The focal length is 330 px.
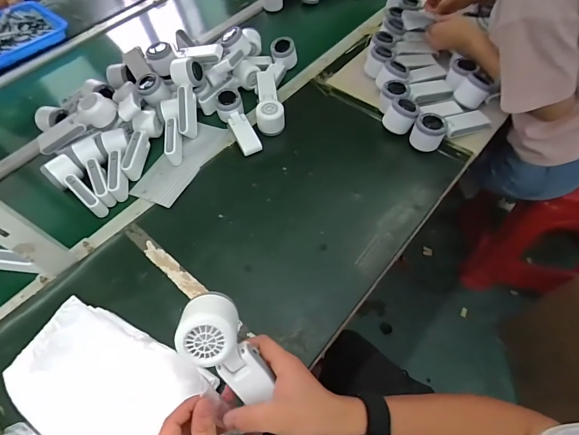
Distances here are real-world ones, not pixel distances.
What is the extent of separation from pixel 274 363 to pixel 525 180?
0.765 meters

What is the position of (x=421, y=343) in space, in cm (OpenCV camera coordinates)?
(47.3, 45.0, 119.0)

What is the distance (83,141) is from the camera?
0.672 m

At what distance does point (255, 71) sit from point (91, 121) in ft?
1.188

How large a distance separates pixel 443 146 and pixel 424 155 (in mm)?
40

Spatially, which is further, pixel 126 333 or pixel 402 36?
pixel 402 36

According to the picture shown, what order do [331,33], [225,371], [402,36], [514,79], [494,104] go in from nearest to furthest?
1. [225,371]
2. [514,79]
3. [494,104]
4. [402,36]
5. [331,33]

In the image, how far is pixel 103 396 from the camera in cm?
41.7

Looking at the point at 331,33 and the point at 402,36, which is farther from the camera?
the point at 331,33

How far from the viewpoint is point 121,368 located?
436 millimetres

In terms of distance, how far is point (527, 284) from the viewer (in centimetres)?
102.3

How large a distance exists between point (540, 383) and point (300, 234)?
2.496 feet

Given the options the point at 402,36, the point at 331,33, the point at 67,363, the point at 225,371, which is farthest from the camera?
the point at 331,33

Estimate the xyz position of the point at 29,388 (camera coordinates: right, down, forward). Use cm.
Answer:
(-33.7, 22.1, 43.0)

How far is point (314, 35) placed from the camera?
1070mm

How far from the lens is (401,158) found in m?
0.675

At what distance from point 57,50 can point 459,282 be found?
154.6 centimetres

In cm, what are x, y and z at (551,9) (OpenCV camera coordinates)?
(38.3, -30.4, 48.6)

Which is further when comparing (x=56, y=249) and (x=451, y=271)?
(x=451, y=271)

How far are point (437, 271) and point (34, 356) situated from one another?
1.253 m

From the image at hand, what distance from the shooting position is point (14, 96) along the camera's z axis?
4.127ft

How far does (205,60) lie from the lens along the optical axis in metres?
0.724

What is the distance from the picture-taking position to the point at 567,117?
0.622m
